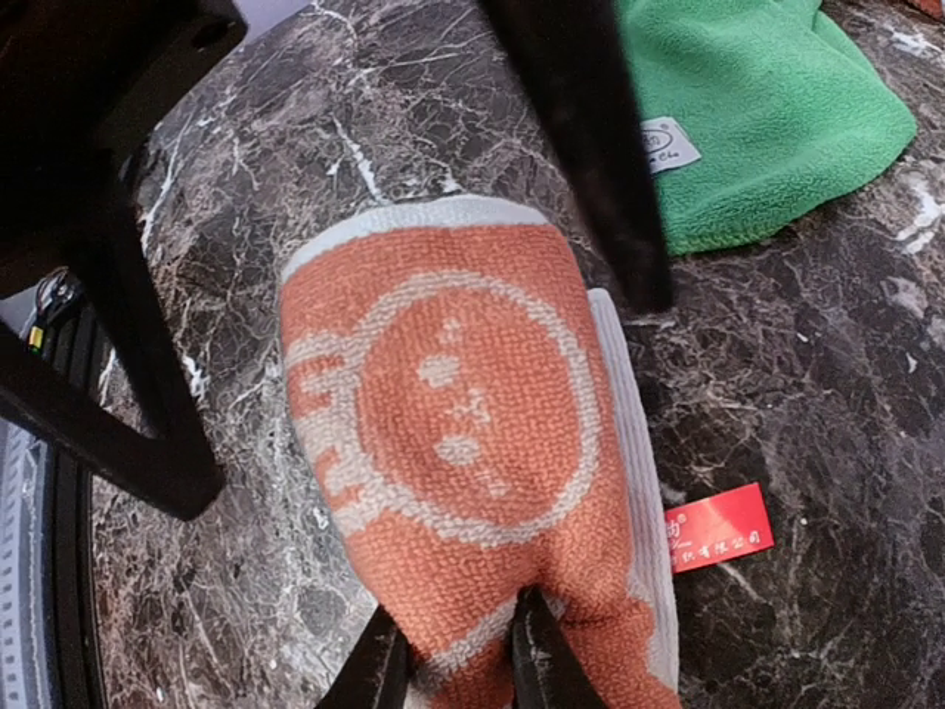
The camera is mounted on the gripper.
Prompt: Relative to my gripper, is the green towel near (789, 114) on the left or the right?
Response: right

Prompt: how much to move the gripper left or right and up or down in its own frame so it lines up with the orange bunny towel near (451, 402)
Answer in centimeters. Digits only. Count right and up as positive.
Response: [-0.2, +4.3]

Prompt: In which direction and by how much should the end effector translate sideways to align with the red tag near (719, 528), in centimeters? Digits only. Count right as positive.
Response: +6.1

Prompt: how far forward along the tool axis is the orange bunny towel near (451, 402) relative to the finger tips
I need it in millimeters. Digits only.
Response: 12

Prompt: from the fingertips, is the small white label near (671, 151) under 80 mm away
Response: No.

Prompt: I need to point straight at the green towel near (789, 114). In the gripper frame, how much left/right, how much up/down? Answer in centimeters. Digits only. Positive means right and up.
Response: [+11.4, +10.4]

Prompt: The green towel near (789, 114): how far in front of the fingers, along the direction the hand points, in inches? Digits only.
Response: 3.8

